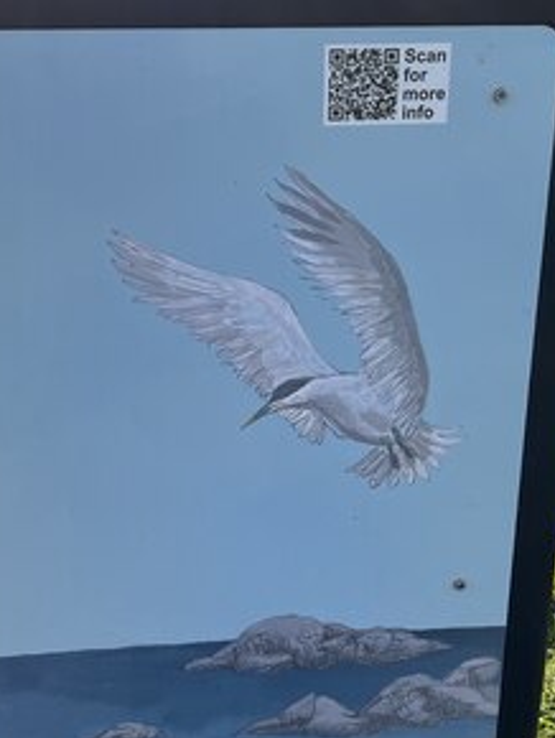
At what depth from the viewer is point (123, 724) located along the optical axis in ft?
5.54

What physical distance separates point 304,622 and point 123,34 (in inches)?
30.8

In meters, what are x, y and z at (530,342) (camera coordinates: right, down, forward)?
(0.31, -0.03, 1.56)

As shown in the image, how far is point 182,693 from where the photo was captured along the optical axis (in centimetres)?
169

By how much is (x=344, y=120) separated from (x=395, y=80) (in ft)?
0.24

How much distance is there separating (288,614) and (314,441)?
0.25 metres

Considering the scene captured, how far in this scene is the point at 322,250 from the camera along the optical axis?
57.3 inches

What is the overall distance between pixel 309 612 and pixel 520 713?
360 millimetres

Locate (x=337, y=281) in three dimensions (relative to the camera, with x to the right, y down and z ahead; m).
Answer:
(0.07, -0.10, 1.47)

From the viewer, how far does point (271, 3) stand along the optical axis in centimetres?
137

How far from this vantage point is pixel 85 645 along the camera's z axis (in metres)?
1.64

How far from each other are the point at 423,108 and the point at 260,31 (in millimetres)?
200

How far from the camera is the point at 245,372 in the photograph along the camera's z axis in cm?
152

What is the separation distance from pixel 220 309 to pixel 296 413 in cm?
17

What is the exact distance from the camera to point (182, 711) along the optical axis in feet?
5.57

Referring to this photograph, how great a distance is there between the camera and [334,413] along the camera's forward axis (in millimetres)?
1553

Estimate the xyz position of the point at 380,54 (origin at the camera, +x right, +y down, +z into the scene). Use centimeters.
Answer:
(11, -34, 140)

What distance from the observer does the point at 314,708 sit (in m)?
1.73
